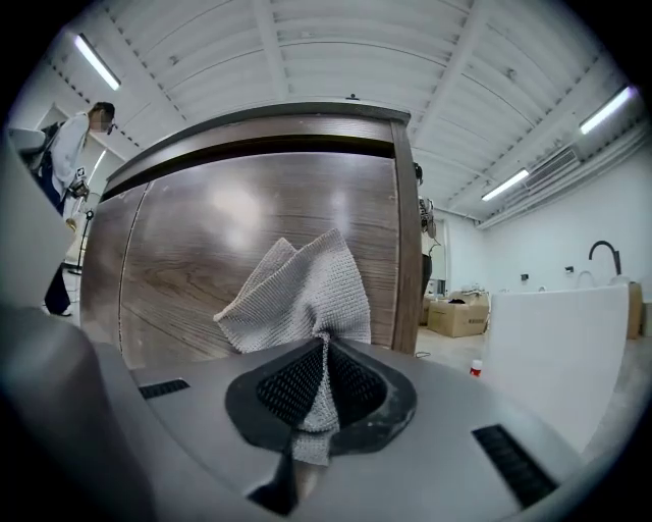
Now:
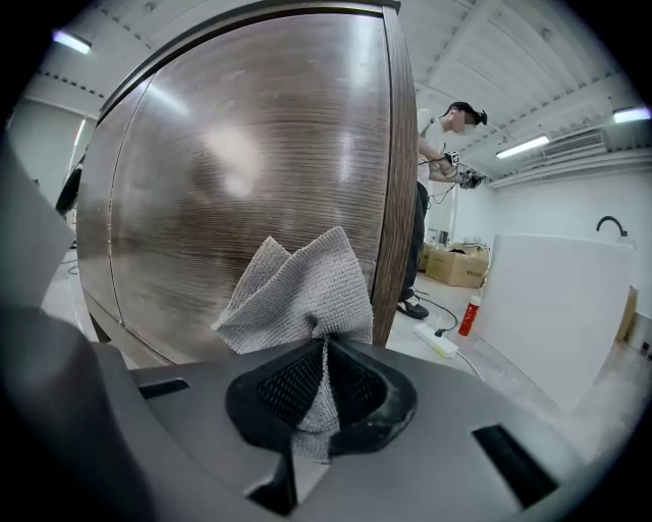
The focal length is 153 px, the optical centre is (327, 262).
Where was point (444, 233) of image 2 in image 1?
[442, 282]
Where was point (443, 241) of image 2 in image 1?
[441, 291]
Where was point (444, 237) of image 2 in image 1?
[442, 286]
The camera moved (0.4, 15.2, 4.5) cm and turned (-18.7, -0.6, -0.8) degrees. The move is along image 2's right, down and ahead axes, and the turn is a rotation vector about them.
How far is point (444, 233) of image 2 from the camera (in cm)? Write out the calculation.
Same point in image 1: (442, 282)
Lens distortion: too large to triangulate
Estimated depth ≈ 310.8 cm
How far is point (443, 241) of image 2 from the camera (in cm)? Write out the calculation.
Same point in image 1: (441, 291)
Lens distortion: too large to triangulate
Estimated depth ≈ 312.7 cm
